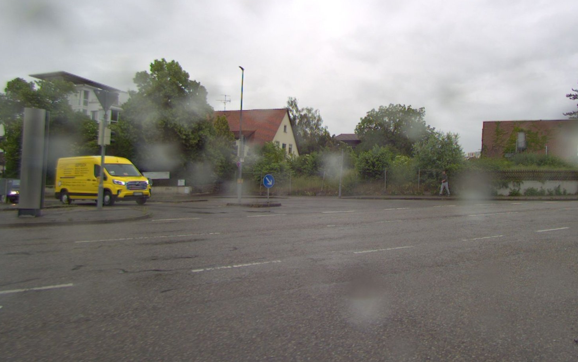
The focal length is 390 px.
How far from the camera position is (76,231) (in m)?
8.88

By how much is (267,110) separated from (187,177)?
2308cm

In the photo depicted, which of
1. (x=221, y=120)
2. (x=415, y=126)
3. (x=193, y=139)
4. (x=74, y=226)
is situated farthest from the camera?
(x=415, y=126)

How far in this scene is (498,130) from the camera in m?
58.1

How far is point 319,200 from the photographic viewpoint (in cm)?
1878

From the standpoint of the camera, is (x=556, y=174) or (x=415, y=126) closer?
(x=556, y=174)

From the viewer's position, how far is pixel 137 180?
1989cm

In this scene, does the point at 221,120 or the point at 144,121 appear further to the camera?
the point at 221,120

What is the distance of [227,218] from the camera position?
11.1 m

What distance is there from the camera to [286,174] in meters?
32.2

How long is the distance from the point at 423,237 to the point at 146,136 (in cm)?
2832

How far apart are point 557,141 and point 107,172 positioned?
59317mm

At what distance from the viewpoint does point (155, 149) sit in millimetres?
33389

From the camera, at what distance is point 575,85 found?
51.8m

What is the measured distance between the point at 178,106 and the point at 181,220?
78.2 feet

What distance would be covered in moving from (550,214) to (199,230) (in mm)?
11345

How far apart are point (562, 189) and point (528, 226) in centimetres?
2235

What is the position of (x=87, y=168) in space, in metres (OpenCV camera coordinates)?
(-9.97, -0.60, 20.37)

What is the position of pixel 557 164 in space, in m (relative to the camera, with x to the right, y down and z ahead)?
(20.19, -1.17, 27.77)

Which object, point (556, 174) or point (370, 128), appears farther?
point (370, 128)

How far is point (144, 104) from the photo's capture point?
32491 mm

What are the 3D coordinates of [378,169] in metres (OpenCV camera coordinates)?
(6.74, -0.81, 28.79)

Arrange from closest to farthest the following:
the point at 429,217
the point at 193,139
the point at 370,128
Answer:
1. the point at 429,217
2. the point at 193,139
3. the point at 370,128
